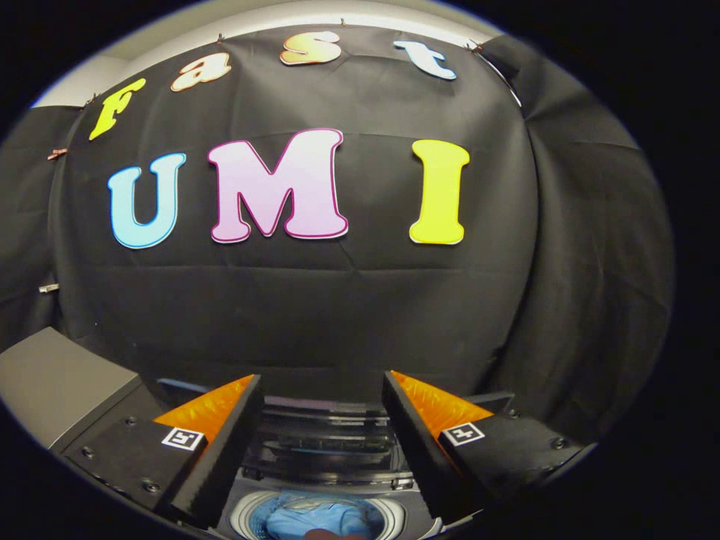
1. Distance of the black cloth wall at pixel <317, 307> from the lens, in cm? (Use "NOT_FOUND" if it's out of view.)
61.7
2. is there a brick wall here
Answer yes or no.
No
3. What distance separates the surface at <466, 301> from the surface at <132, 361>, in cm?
130.3
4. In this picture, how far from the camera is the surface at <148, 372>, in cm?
60.9
